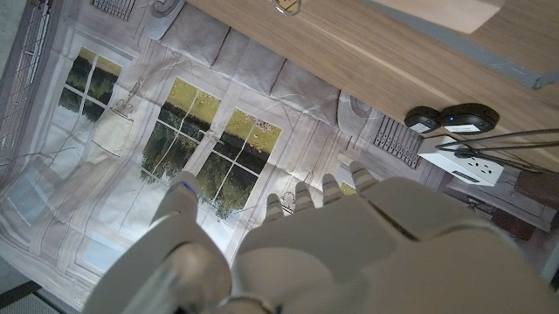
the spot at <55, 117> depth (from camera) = 63.0 centimeters.
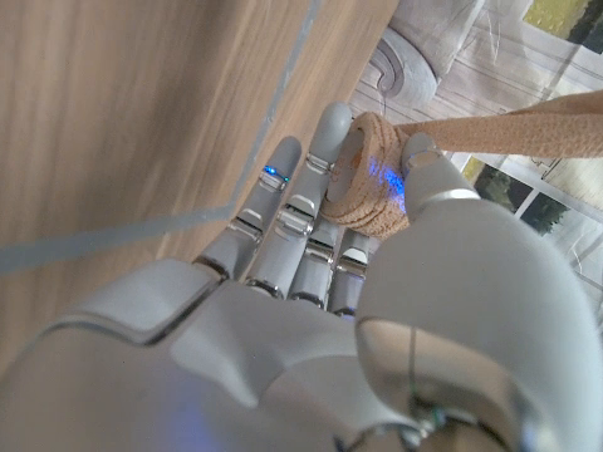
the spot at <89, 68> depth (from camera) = 15.1 centimeters.
